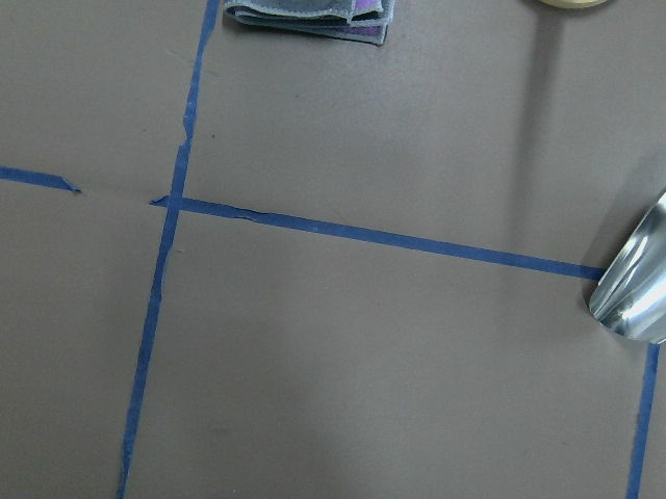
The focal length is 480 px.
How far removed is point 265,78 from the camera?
15.24 inches

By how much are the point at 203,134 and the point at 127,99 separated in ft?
0.218

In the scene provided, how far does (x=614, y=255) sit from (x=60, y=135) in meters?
0.455

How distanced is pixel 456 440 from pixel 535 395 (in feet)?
0.240

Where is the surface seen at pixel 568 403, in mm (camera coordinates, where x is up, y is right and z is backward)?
(-126, 189, -387)

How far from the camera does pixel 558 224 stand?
0.391 meters

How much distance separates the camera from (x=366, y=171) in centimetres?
38.8

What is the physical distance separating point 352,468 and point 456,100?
30.7cm

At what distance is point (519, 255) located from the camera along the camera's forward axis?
1.276ft

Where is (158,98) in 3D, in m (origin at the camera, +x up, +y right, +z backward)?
(0.120, -0.140, -0.384)

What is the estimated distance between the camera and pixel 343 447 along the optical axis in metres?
0.381

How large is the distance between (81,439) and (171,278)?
143 mm

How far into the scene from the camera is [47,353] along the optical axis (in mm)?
375

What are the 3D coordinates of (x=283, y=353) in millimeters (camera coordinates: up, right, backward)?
(-84, -40, -381)

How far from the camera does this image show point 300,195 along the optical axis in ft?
1.264

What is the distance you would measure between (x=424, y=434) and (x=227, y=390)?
0.524 ft

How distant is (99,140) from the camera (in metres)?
0.381

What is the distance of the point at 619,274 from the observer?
37.6 cm
